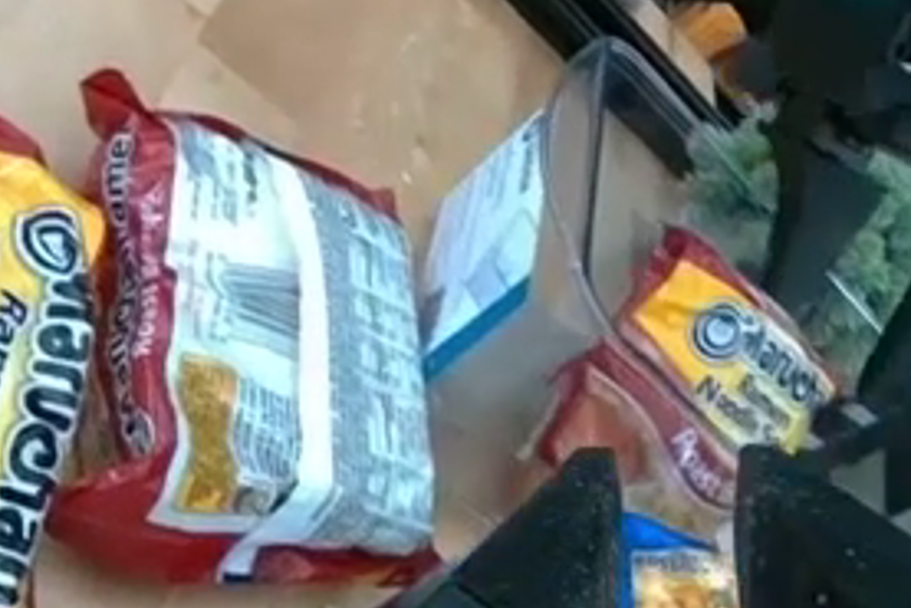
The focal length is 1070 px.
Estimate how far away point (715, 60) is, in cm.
78.8
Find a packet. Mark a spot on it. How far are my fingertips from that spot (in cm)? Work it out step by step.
Where the fingertips would meet: at (670, 486), depth: about 11.0 cm
Packet: at (258, 474), depth: about 25.2 cm
Forward = object depth - fingertip depth = 25.2 - 11.0 = 14.2 cm
Right of the fingertips: about -8.4 cm
Down from the fingertips: about 2.2 cm
Straight-line distance = sqrt(forward^2 + right^2 + down^2) = sqrt(14.2^2 + (-8.4)^2 + 2.2^2) = 16.6 cm
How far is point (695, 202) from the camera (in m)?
0.502
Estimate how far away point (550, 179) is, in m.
0.337
